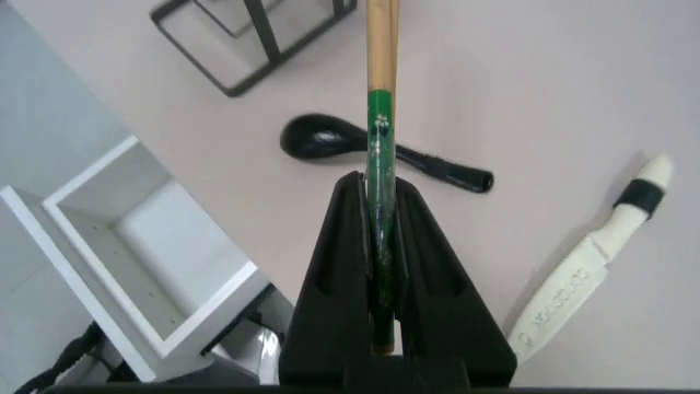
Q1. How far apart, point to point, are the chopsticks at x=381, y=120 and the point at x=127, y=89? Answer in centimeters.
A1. Approx. 30.5 centimeters.

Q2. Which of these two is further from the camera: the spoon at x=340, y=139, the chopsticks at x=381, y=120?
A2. The spoon.

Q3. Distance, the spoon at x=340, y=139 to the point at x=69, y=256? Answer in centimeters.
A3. Approx. 48.7 centimeters.

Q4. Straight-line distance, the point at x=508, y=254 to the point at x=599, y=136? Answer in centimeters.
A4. Approx. 17.4 centimeters.

